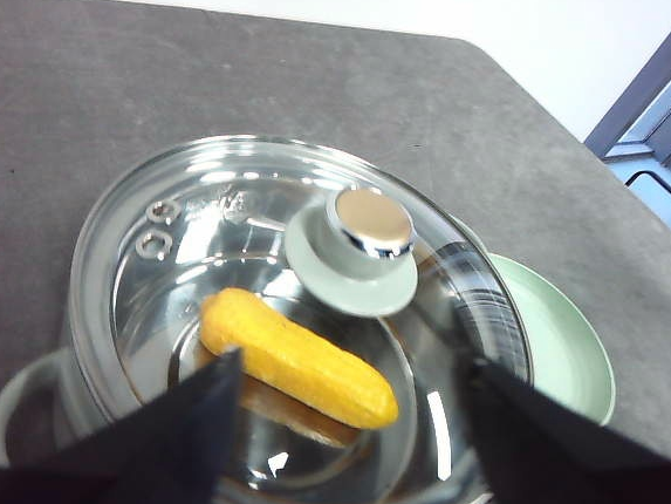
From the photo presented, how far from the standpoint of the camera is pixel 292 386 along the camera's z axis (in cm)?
31.4

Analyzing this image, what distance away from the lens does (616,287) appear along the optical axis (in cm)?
64.2

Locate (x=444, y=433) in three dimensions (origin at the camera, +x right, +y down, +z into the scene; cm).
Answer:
(2.1, 3.5, 10.4)

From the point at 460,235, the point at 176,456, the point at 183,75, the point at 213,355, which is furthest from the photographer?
the point at 183,75

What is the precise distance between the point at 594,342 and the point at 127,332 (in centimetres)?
43.9

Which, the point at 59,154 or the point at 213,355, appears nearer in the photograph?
the point at 213,355

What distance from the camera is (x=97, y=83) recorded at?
21.78 inches

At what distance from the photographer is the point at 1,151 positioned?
0.453 meters

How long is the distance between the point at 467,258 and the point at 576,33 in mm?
1043

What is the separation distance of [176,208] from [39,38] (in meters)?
0.397

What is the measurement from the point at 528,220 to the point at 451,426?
61.9 cm

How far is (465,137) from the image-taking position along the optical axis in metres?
0.764

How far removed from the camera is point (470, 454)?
0.090 m

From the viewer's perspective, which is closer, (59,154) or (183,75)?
(59,154)

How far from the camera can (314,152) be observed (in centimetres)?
35.9

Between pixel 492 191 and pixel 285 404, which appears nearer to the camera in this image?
pixel 285 404

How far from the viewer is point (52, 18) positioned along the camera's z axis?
1.981ft

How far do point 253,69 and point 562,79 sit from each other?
35.34 inches

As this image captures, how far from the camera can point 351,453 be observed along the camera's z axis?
1.084 feet

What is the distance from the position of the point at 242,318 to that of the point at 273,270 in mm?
58

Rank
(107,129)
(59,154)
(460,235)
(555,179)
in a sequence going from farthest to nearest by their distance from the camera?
(555,179), (107,129), (59,154), (460,235)

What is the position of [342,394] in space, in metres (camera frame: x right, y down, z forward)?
(0.004, 0.083, 0.310)

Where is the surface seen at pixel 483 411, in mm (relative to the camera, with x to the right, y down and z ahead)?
(26, 29, 95)
